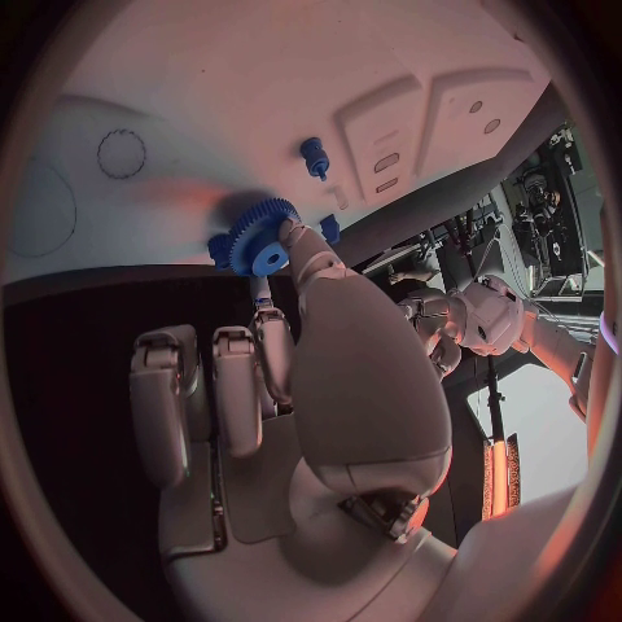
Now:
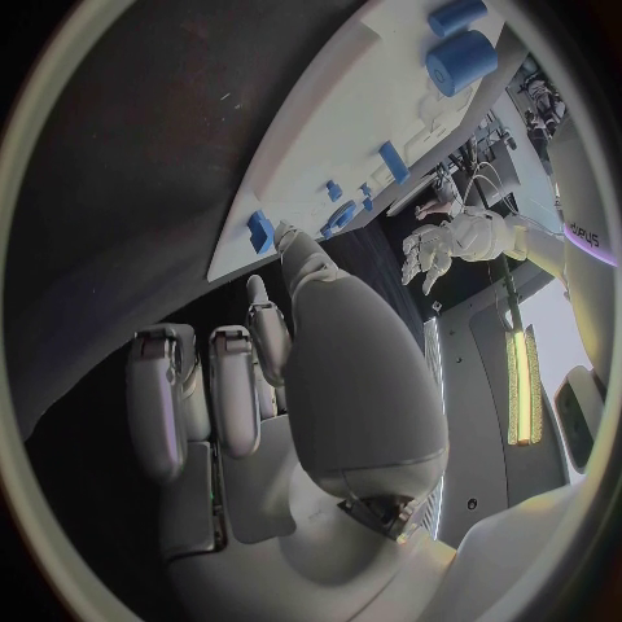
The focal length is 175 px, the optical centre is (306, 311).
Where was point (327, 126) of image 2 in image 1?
out of view
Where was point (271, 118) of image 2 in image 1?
out of view
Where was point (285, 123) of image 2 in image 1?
out of view
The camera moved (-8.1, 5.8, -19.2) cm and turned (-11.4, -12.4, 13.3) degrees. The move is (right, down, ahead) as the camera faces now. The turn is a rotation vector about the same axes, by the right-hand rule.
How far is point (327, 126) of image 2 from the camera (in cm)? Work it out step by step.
Match in image 1: out of view, so can't triangulate
Estimated depth ≈ 8.2 cm
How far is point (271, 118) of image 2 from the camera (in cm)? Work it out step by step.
Match in image 1: out of view, so can't triangulate
Estimated depth ≈ 7.7 cm
